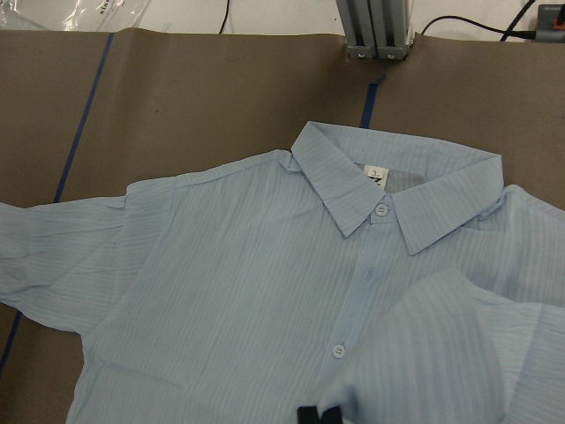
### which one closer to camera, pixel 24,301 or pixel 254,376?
The nearer one is pixel 254,376.

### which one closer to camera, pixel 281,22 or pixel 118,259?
The nearer one is pixel 118,259.

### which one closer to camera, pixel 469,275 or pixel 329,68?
The nearer one is pixel 469,275.

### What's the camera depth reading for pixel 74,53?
Depth: 24.3 inches.

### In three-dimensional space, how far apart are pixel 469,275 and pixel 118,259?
Around 15.6 inches.

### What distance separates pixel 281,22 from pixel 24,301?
roughly 21.4 inches

